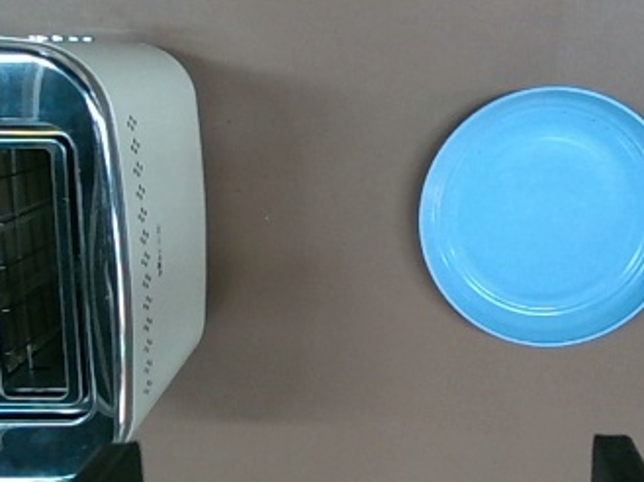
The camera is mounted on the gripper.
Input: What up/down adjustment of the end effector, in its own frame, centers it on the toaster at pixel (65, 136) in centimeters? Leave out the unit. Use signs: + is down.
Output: -5.9
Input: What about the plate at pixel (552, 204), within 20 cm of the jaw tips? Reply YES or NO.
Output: NO
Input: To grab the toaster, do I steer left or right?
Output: left
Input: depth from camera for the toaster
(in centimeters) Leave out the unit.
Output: 39.1
